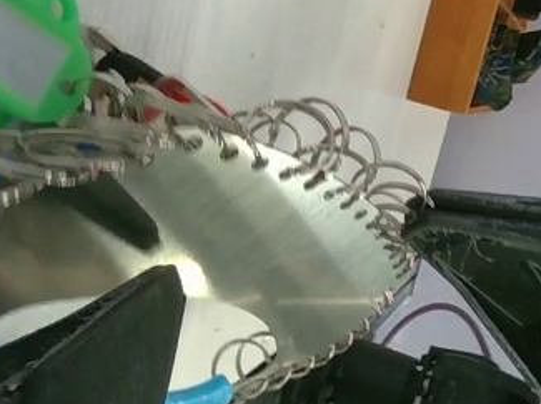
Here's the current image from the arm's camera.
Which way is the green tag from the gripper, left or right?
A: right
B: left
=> B
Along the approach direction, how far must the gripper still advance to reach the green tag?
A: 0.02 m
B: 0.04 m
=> A
